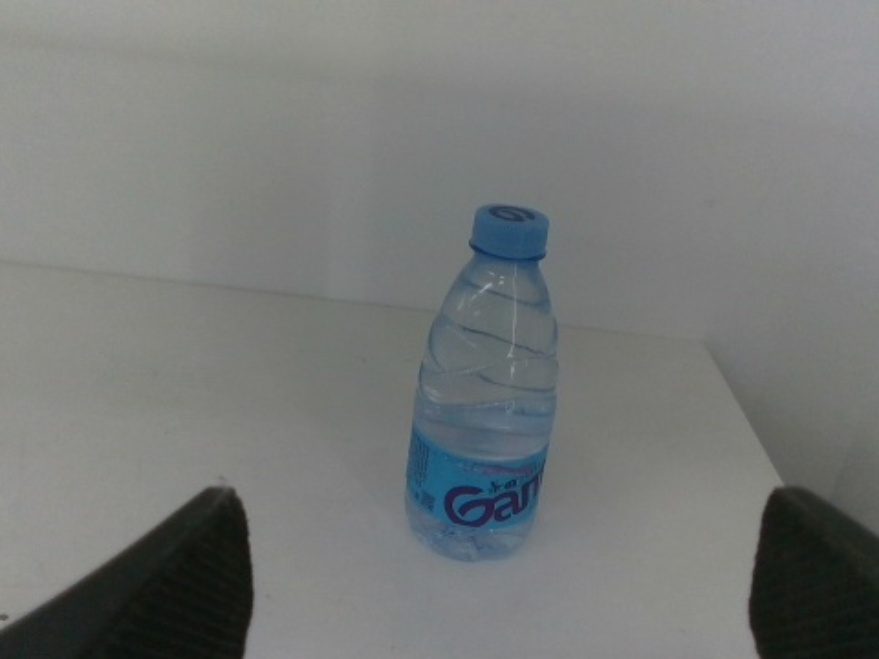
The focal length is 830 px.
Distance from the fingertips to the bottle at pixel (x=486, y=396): 23.5 centimeters.
